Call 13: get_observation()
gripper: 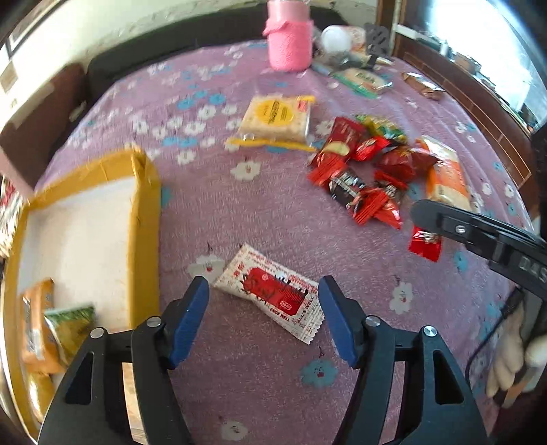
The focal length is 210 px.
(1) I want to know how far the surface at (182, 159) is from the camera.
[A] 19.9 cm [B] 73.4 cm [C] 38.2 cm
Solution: A
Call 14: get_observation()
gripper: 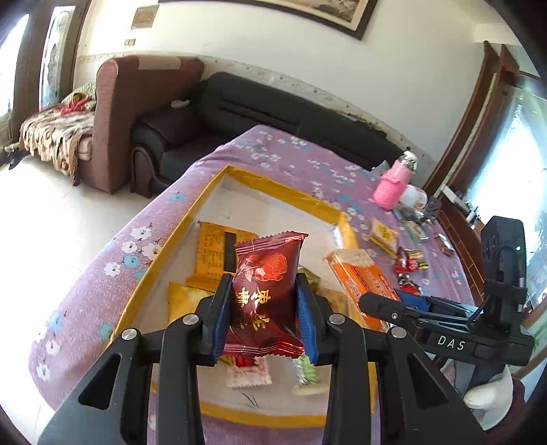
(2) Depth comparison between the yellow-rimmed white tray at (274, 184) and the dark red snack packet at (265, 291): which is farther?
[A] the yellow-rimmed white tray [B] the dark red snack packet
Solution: A
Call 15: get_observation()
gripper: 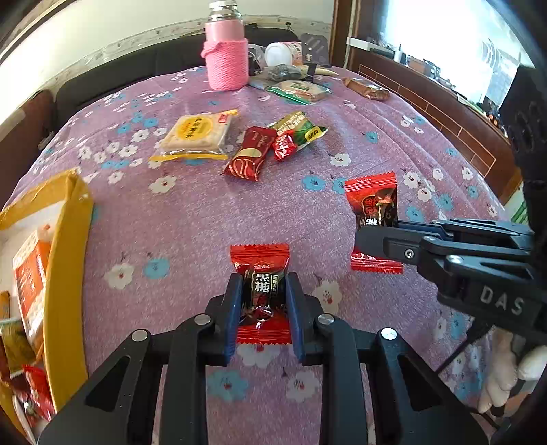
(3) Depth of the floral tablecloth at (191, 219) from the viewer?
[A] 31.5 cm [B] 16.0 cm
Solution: B
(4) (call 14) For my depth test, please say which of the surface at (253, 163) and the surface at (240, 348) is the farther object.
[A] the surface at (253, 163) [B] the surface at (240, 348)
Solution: A
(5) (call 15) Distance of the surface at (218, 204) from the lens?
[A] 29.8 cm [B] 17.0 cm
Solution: B
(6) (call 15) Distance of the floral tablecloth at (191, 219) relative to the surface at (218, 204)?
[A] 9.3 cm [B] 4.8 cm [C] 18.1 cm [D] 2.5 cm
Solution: D
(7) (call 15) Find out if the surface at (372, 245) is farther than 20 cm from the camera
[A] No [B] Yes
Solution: A
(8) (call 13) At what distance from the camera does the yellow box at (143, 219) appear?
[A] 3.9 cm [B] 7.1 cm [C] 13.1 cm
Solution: C
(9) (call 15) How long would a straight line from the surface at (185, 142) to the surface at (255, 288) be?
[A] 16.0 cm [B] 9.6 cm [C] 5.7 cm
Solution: A
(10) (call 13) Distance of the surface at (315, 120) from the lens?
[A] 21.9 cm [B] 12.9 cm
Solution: A
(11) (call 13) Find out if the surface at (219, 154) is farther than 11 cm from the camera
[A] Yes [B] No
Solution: A
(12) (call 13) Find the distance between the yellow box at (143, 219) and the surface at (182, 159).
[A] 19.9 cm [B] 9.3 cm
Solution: B
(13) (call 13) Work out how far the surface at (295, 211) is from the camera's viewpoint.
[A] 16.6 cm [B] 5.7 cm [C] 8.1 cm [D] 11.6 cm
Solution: A
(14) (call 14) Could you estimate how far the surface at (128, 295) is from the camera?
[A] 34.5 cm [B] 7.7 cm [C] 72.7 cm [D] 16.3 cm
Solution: D
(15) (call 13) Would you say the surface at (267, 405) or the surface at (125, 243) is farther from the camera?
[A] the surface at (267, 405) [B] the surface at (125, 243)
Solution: B
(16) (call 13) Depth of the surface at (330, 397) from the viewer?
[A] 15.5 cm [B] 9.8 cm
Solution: B
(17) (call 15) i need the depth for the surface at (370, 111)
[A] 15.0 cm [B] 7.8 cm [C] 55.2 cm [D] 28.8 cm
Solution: D
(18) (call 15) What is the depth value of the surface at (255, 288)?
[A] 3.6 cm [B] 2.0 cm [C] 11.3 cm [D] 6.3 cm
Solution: C
